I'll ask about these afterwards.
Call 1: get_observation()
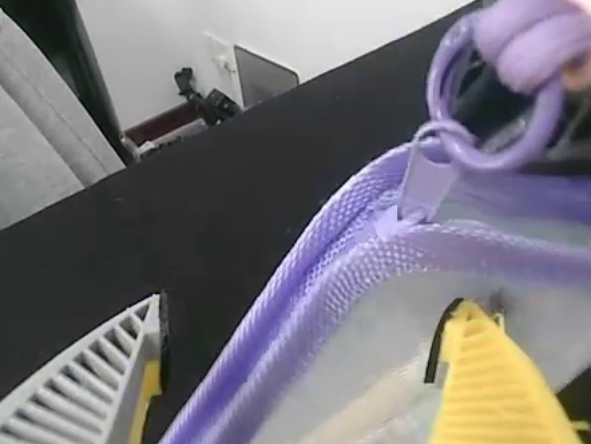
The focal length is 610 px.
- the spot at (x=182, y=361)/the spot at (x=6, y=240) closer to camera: the spot at (x=182, y=361)
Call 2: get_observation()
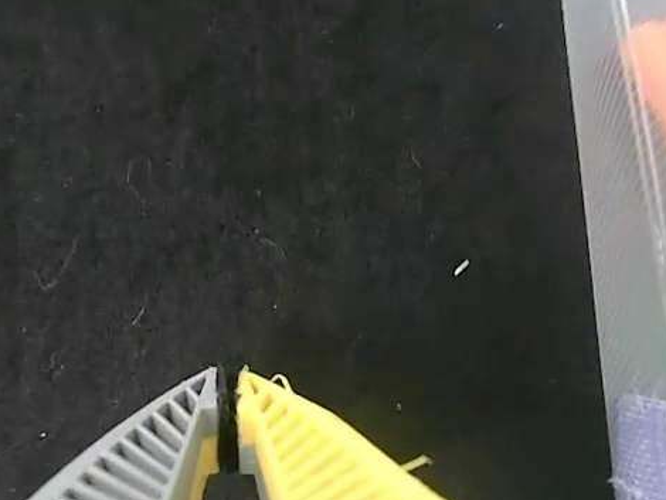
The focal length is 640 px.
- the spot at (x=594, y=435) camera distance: 14 centimeters
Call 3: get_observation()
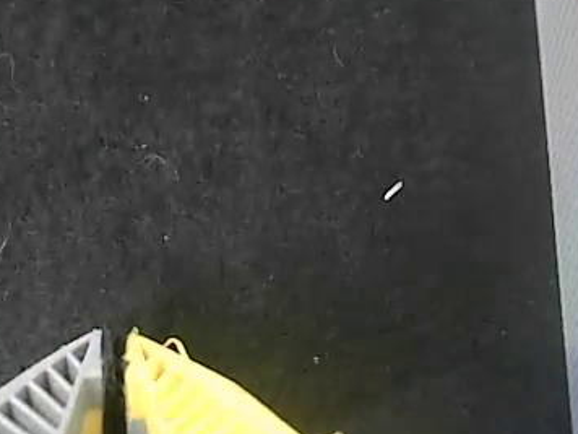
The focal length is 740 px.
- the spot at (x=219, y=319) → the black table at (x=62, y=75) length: 6 centimeters
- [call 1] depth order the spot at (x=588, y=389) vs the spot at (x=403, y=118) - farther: the spot at (x=403, y=118)
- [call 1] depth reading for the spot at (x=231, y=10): 136 centimeters
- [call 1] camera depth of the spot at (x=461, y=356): 12 centimeters
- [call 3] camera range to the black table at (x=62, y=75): 14 centimeters
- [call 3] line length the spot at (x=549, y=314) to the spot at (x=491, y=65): 5 centimeters
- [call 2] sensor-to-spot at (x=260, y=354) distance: 15 centimeters
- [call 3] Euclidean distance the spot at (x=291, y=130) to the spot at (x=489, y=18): 4 centimeters
